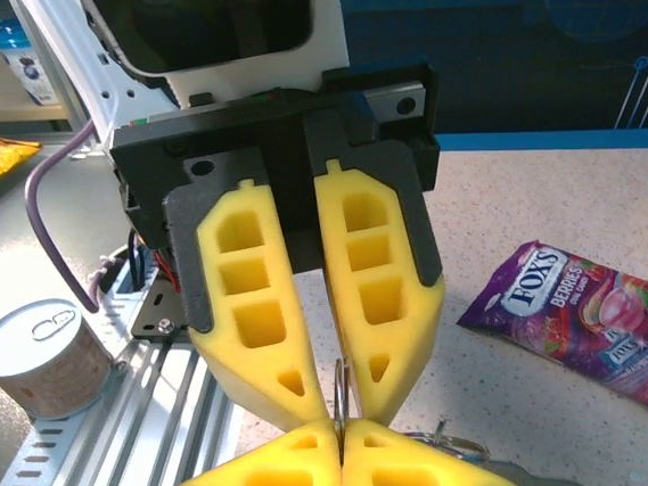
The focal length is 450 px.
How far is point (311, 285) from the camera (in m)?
0.451
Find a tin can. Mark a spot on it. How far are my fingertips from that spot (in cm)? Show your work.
Where the fingertips would meet: pixel (343, 443), depth ≈ 9.3 cm
Tin can: pixel (42, 359), depth ≈ 31.4 cm
Forward = object depth - fingertip depth = 31.4 - 9.3 = 22.1 cm
Right of the fingertips ≈ -21.0 cm
Down from the fingertips ≈ 2.3 cm
Total distance = √(forward² + right² + down²) = √(22.1² + (-21.0)² + 2.3²) = 30.6 cm
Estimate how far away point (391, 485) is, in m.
0.072
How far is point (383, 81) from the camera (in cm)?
13.5
